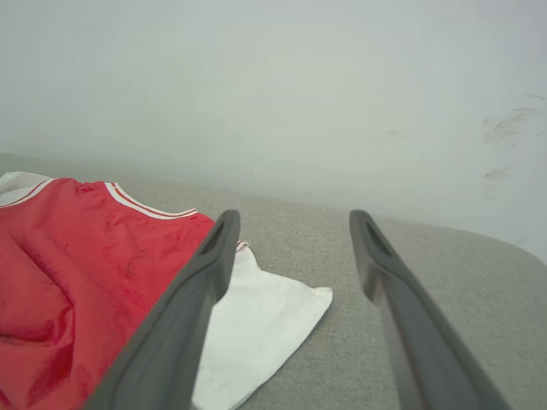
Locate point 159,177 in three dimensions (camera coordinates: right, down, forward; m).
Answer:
(-0.269, -0.066, 0.674)

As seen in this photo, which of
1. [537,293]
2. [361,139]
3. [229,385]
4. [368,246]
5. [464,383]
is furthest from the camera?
[361,139]

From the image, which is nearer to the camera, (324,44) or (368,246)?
(368,246)

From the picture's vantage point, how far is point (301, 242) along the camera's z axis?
0.323 metres

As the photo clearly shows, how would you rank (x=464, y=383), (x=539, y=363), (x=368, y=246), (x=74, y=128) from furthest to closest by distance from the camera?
(x=74, y=128), (x=539, y=363), (x=368, y=246), (x=464, y=383)

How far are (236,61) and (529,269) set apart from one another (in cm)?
54.6

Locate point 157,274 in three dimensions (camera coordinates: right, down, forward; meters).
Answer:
(-0.107, 0.064, 0.263)

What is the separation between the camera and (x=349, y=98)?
484 mm

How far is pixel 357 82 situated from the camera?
468 mm

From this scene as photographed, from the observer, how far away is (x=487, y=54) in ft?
1.306

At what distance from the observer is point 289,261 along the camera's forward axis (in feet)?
0.966

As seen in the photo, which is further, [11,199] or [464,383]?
[11,199]

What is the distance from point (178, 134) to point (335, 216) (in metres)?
0.398

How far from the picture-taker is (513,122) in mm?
437

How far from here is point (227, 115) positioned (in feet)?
1.820

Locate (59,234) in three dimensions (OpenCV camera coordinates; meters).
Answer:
(-0.234, 0.033, 0.311)

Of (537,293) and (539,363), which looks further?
(537,293)

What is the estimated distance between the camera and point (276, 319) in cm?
22.7

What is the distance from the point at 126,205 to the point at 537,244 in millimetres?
779

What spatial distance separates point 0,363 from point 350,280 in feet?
0.887

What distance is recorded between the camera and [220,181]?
643mm

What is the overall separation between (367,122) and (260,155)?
225 millimetres

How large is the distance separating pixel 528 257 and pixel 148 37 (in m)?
0.711
